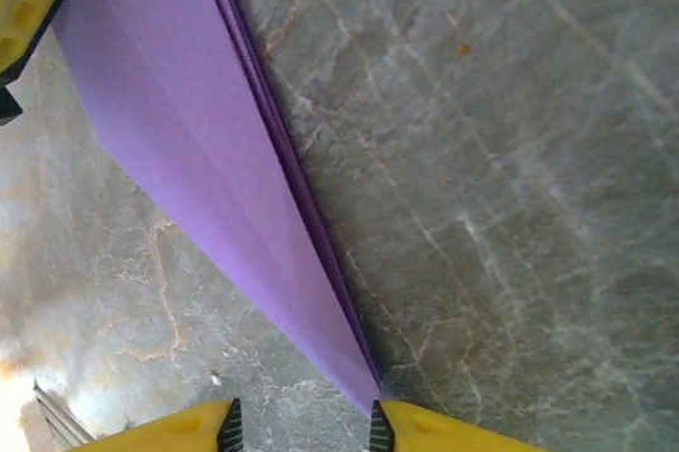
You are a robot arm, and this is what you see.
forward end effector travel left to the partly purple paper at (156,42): 56 mm
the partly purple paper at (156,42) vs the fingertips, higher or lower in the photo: higher
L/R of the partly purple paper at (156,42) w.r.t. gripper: left
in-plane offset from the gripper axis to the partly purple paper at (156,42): left: 36 mm; up: 64 mm
